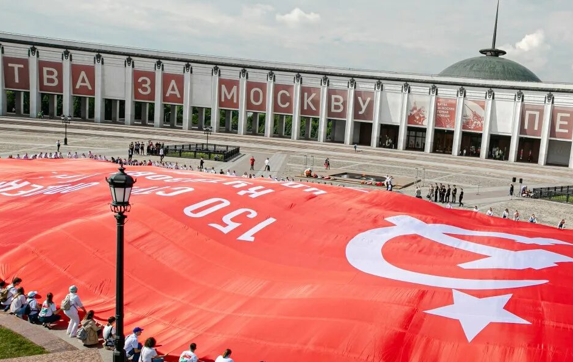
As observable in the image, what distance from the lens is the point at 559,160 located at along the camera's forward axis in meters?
65.4

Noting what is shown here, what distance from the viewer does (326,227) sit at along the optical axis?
49.3ft

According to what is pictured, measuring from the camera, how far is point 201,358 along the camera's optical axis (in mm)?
10832

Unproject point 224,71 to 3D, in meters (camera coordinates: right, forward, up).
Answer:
(-8.74, 80.30, 16.84)

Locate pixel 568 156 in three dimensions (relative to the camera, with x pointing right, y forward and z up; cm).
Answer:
(4056, 6486, 355)

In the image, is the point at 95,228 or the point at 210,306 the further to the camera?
the point at 95,228

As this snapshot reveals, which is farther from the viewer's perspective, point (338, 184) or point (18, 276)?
point (338, 184)

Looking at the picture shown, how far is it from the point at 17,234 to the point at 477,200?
28.8m

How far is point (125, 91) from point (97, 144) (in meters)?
27.5

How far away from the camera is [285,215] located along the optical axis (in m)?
16.0

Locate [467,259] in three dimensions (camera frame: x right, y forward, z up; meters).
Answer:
(4.81, 12.44, -2.10)

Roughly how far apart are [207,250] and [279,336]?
14.7ft

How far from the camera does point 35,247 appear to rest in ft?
50.7

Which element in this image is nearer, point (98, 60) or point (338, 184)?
point (338, 184)

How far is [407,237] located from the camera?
1399 centimetres

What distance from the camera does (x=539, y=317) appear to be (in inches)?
369

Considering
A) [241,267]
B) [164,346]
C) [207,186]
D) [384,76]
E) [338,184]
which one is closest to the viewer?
[164,346]

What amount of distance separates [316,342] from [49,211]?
11175 millimetres

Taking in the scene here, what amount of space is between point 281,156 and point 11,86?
151 ft

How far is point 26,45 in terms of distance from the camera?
262 feet

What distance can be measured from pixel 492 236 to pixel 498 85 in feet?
190

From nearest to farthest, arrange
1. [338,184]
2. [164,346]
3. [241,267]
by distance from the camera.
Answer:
1. [164,346]
2. [241,267]
3. [338,184]

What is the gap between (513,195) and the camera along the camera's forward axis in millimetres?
37194
